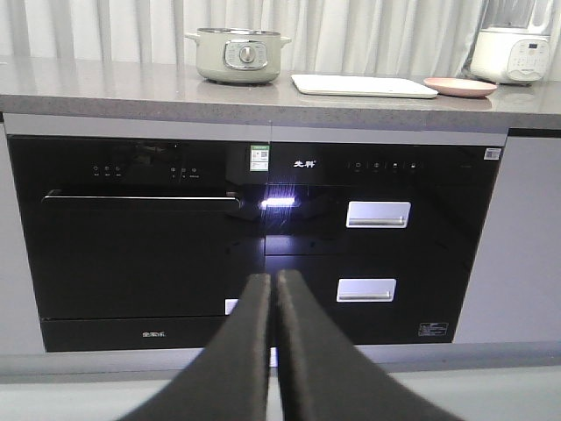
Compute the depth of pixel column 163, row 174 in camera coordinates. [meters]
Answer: 1.034
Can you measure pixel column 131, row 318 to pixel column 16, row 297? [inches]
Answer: 11.5
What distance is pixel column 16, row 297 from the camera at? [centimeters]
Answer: 112.1
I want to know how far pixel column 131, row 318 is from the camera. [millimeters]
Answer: 1181
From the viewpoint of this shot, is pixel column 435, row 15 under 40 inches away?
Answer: no
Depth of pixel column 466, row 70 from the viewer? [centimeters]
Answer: 161.4
